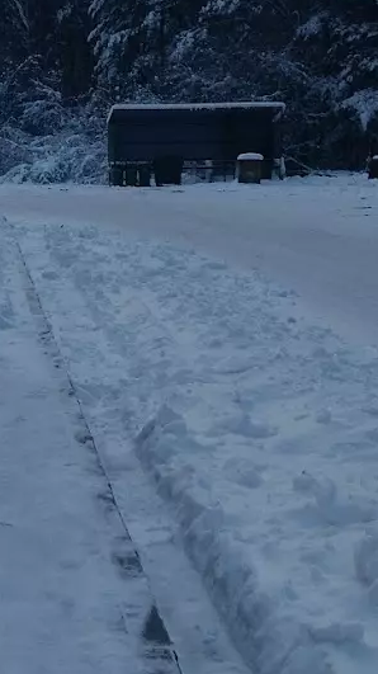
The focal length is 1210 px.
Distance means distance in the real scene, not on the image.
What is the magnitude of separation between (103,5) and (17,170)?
388 inches

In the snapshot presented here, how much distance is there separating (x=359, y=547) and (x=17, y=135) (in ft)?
137

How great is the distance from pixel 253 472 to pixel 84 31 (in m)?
46.8

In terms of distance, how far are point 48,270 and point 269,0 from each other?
29381mm

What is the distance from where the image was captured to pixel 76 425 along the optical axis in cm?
608

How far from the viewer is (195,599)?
4018mm

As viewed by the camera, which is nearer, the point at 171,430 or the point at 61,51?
the point at 171,430

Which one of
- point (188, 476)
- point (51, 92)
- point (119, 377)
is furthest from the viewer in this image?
point (51, 92)

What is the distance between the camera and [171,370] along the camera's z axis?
283 inches

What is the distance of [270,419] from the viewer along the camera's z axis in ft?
19.4

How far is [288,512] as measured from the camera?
4582mm

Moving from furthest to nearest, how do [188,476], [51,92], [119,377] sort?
1. [51,92]
2. [119,377]
3. [188,476]

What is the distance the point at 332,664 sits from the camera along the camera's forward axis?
3344 mm

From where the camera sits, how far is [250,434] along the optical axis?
18.7 feet

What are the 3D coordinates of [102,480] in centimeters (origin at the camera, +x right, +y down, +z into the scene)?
(-38, 62, 521)

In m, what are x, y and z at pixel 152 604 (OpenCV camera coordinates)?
(-0.12, 0.87, 3.91)

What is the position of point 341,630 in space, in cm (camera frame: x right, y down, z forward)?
(44, 85, 350)

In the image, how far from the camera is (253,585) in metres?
3.90

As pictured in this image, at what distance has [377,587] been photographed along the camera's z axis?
375 centimetres

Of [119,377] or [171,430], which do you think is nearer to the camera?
[171,430]

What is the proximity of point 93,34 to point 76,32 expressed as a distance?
4.28 meters

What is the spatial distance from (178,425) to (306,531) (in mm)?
1487

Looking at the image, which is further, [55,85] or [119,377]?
[55,85]
